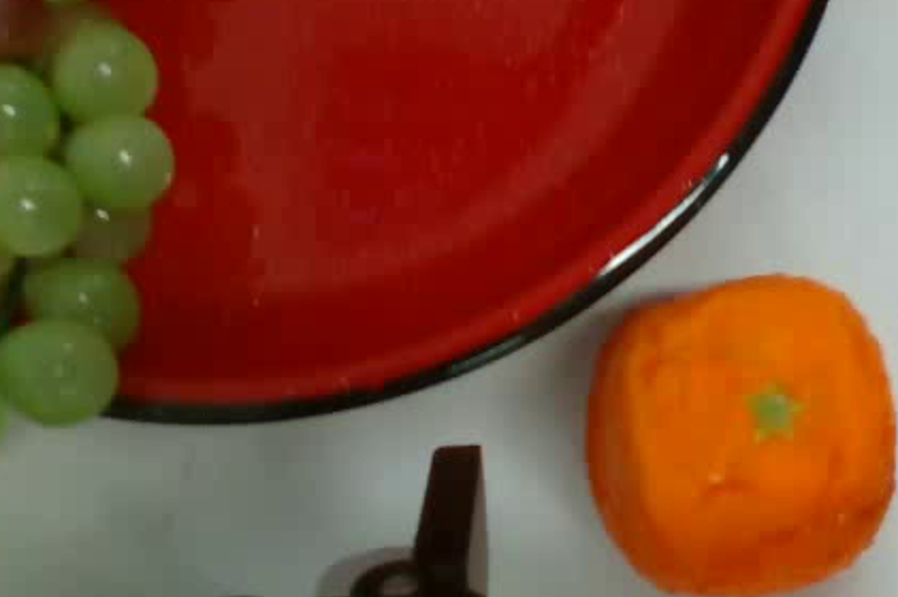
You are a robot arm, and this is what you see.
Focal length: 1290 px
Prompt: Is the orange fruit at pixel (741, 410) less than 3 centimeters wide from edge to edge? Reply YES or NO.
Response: NO

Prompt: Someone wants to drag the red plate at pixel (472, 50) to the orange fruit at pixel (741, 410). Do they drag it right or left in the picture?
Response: right

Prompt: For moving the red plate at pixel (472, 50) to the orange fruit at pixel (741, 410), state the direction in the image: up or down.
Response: down

